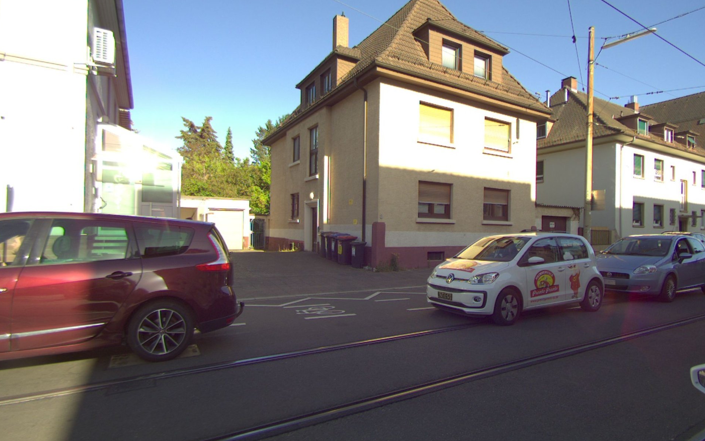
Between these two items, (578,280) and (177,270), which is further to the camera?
(578,280)

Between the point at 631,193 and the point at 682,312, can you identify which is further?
the point at 631,193

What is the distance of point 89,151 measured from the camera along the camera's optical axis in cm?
1016

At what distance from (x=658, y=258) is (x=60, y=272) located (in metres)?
10.7

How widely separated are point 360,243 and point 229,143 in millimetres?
54801

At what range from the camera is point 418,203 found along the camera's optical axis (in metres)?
14.3

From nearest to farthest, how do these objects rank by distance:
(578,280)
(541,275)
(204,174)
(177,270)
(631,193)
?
(177,270) < (541,275) < (578,280) < (631,193) < (204,174)

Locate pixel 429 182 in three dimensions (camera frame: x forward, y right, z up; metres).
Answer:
(14.48, 3.04, 1.46)

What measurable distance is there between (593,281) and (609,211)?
58.0 ft

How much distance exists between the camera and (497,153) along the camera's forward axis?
16.2 metres

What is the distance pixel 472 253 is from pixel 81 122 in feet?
31.2

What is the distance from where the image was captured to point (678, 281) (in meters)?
8.50

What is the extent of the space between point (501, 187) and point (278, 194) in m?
12.6

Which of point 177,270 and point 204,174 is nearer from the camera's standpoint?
point 177,270

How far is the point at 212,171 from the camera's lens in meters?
41.5

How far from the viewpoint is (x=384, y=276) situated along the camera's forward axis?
11319 mm

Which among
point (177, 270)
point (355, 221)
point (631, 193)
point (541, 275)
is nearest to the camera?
point (177, 270)

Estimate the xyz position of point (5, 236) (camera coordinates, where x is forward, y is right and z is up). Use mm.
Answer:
(3879, -3670, -157)

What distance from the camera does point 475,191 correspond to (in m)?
15.6

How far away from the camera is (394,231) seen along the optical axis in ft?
44.0

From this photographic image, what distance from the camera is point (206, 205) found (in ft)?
78.3

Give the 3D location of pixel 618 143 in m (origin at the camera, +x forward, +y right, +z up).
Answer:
(21.55, 15.78, 4.37)

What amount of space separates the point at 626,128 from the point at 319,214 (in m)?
18.1
